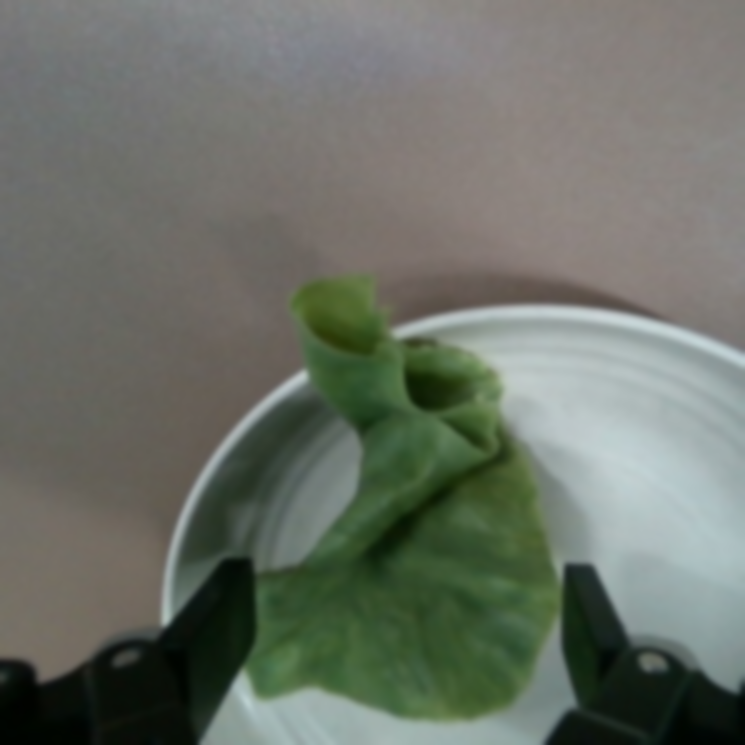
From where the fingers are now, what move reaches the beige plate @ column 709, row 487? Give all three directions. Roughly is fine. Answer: right 76 millimeters, up 31 millimeters and back 1 millimeter
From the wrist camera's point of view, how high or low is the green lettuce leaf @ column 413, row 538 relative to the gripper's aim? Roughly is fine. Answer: up 17 millimeters
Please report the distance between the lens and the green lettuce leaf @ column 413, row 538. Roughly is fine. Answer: 163 millimeters
